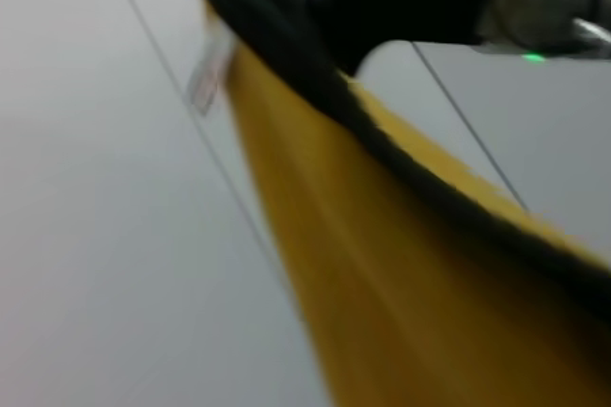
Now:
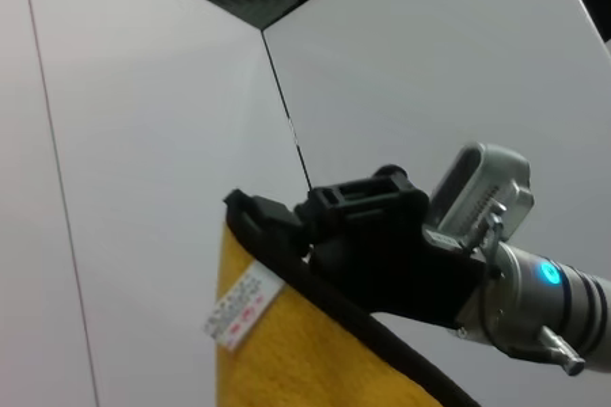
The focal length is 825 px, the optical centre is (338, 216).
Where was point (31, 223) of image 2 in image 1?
[193, 182]
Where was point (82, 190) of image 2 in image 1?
[226, 140]
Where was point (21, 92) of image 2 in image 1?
[145, 68]
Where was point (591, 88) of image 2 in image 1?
out of view
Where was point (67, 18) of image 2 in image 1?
out of view
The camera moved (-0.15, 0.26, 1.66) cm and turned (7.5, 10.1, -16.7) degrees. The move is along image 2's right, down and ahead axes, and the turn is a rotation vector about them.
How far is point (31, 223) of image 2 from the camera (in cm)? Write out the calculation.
Match in image 1: (193, 182)
Lens distortion: small
With the camera's turn undone = (193, 182) rotated by (-7.5, -10.1, 16.7) degrees = (40, 226)
Shift in x = 40 - 31 = 9 px, too small to triangulate
Depth by eye: about 61.6 cm
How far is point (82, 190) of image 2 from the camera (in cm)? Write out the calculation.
Match in image 1: (226, 140)
Lens distortion: small
With the camera's turn undone = (226, 140) rotated by (-7.5, -10.1, 16.7) degrees = (88, 195)
Shift in x = 88 - 82 = 6 px, too small to triangulate
Depth by eye: about 67.4 cm
